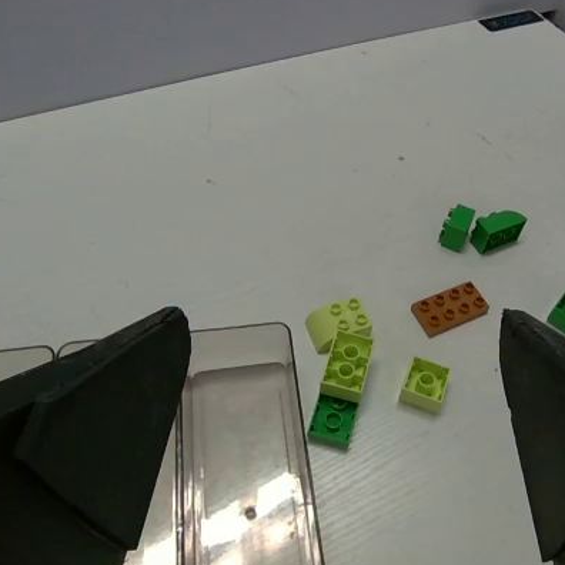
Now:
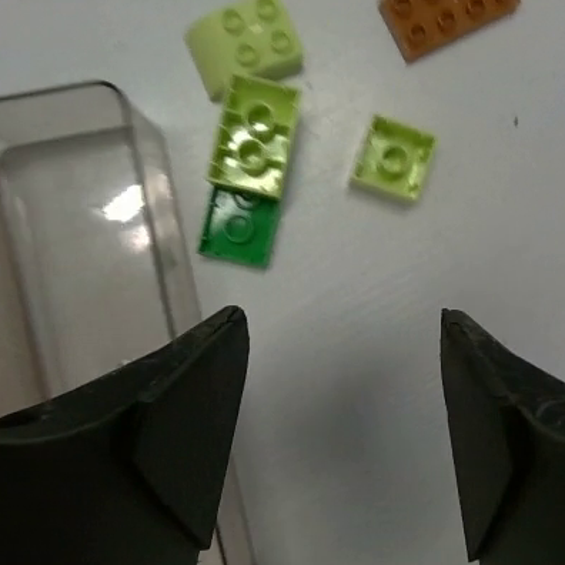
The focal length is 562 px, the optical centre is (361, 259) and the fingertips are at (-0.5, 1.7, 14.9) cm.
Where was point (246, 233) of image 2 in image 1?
[337, 423]
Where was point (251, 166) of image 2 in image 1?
[345, 380]
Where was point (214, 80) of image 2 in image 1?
[321, 341]
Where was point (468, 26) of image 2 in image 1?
[462, 318]
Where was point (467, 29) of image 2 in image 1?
[461, 319]
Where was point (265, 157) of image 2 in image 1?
[354, 374]
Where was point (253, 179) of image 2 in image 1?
[346, 387]
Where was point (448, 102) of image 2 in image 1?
[455, 357]
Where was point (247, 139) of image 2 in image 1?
[345, 363]
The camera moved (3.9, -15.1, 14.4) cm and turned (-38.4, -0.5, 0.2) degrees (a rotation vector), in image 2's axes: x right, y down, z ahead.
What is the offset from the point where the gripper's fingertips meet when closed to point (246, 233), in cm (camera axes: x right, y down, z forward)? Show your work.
Same point in image 1: (337, 423)
Lens distortion: small
Corrected for the turn = (337, 423) rotated by (38.4, 0.5, -0.2) degrees = (341, 31)
Shift in y = 31 - 233 = -202 px
Pixels from centre = 31 - 259 = -228 px
Depth = (focal length * move down - pixels from centre * move ahead) / shift = (562 * (-15.1) - (-228) * 14.4) / (-202) = (-8486.2 - (-3283.2)) / (-202) = -5203 / (-202) = 25.8 cm
Right of the camera = (x - centre x) * depth / focal length = (246 - 361) * 25.8 / 562 = -5.3 cm
Down from the camera = (y - centre y) * depth / focal length = (233 - 259) * 25.8 / 562 = -1.2 cm
Offset = (right, down, depth) - fingertips = (-5.3, -1.2, 25.8) - (-0.5, 1.7, 14.9) = (-4.8, -2.9, 10.9) cm
Between the fingers? no
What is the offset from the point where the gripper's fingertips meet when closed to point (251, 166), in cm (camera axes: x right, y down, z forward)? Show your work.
Same point in image 1: (345, 380)
Lens distortion: small
Corrected for the turn = (345, 380) rotated by (38.4, 0.5, -0.2) degrees = (349, -18)
Shift in y = -18 - 166 = -184 px
Pixels from centre = -18 - 259 = -277 px
Depth = (focal length * move down - pixels from centre * move ahead) / shift = (562 * (-15.1) - (-277) * 14.4) / (-184) = (-8486.2 - (-3988.8)) / (-184) = -4497.4 / (-184) = 24.4 cm
Right of the camera = (x - centre x) * depth / focal length = (251 - 361) * 24.4 / 562 = -4.8 cm
Down from the camera = (y - centre y) * depth / focal length = (166 - 259) * 24.4 / 562 = -4.0 cm
Offset = (right, down, depth) - fingertips = (-4.8, -4.0, 24.4) - (-0.5, 1.7, 14.9) = (-4.3, -5.7, 9.5) cm
Between the fingers? no
